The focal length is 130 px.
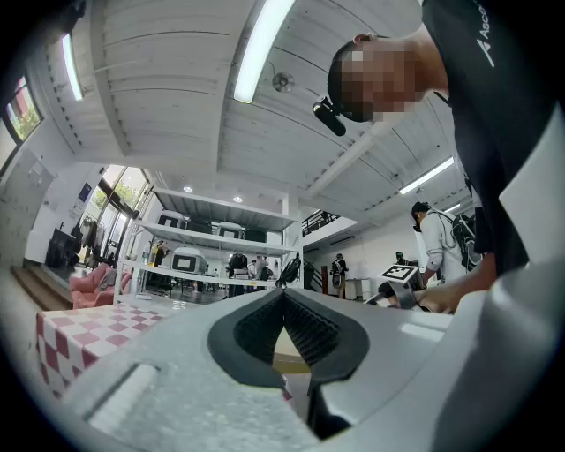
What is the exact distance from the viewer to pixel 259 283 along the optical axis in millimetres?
1234

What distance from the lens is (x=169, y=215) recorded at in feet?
3.89
